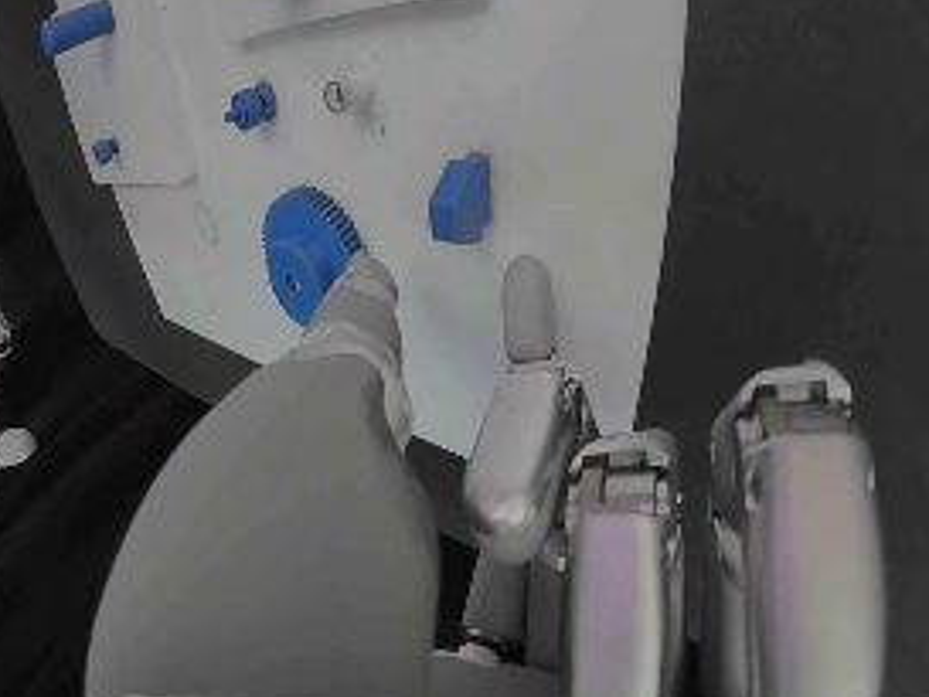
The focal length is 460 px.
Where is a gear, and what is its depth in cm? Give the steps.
Position in the image: (318, 243)
Edge pixels: (272, 288), (334, 203)
Apparent size = √((334 − 272)² + (288 − 203)²) = 105 px
Physical size ≈ 4.6 cm
Distance from the camera = focal length × physical size ÷ apparent size = 460 × 4.6 ÷ 105 = 20.2 cm
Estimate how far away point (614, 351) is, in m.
0.160
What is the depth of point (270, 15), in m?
0.142
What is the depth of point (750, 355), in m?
0.133
